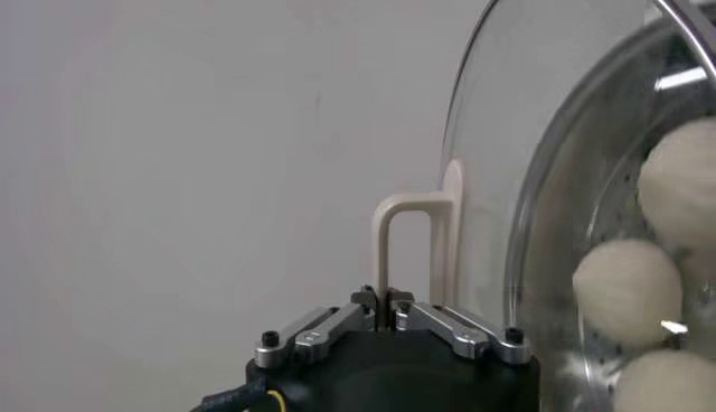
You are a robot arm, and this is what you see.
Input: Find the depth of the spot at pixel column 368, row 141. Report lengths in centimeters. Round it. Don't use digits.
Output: Fifty-one centimetres
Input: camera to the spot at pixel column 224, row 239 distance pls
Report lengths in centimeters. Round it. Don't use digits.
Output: Fifty-two centimetres
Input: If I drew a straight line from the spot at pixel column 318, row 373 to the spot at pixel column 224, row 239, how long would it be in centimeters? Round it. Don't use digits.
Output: Forty-one centimetres
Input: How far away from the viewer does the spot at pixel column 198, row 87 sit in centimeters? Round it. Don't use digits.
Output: Fifty-one centimetres
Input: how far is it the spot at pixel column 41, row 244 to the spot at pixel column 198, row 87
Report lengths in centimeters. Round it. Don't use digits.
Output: Thirty-two centimetres
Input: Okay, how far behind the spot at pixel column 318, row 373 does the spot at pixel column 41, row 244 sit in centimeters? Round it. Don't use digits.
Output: Thirty-eight centimetres
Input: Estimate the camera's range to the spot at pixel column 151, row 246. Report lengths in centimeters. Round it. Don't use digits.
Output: Fifty-two centimetres
